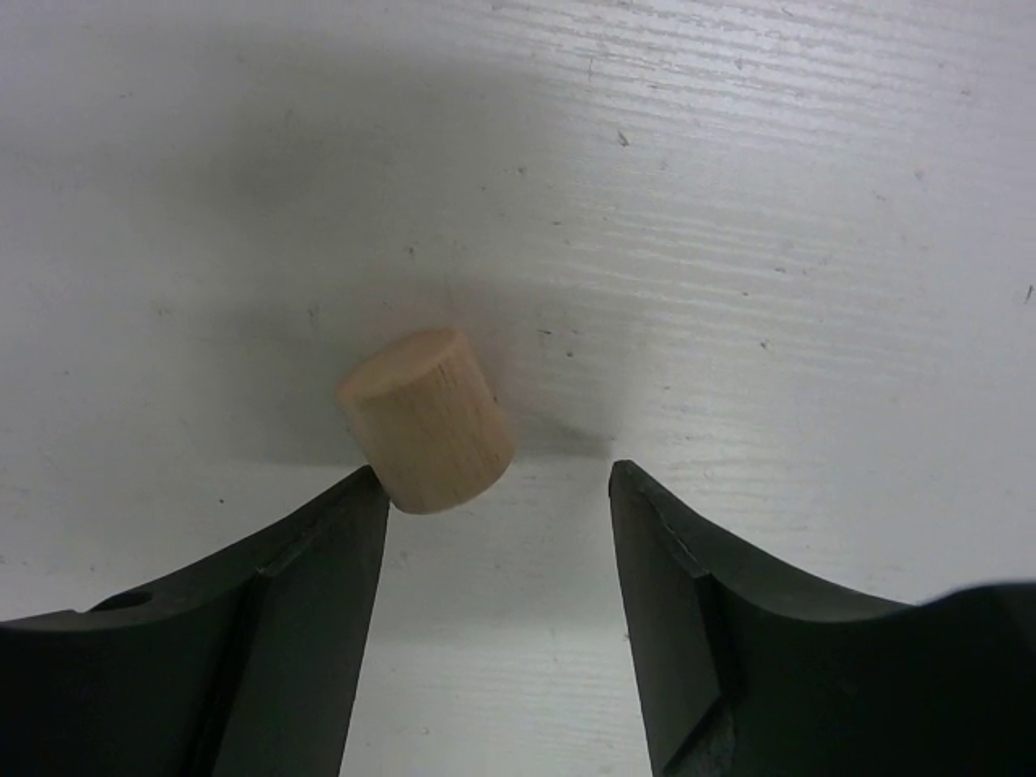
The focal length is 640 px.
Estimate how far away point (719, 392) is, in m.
0.15
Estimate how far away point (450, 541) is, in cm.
16.7
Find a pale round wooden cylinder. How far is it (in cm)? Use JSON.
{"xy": [426, 416], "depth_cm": 12.7}
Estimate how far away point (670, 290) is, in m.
0.14
